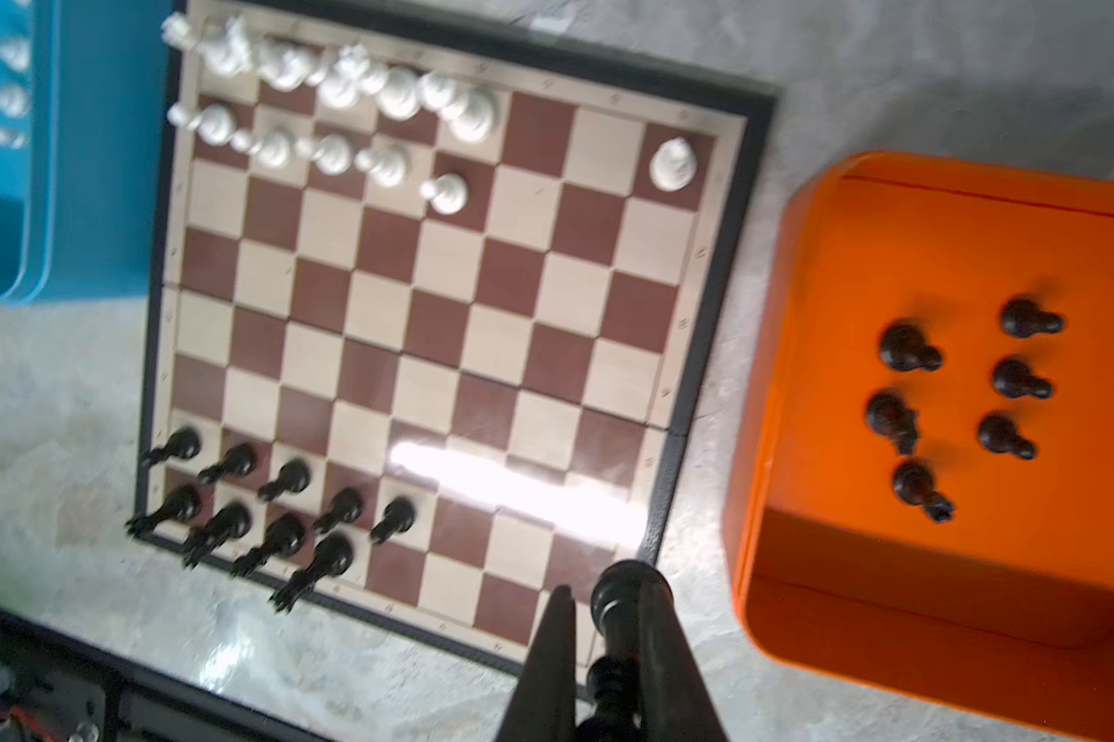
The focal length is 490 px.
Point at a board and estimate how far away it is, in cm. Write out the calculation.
Pixel: (468, 359)
Edge pixels: (155, 259), (696, 397)
Size in pixels = sqrt((696 - 155)^2 + (397 - 259)^2) = 558 px
Actual size ≈ 28.2 cm
Depth = focal length * actual size / size in pixels = 490 * 28.2 / 558 = 24.8 cm
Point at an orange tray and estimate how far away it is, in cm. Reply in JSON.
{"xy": [1083, 613], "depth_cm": 22.6}
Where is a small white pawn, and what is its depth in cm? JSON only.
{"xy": [444, 192], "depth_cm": 22.1}
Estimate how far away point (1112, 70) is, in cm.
20.1
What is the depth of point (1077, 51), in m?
0.202
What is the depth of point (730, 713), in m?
0.259
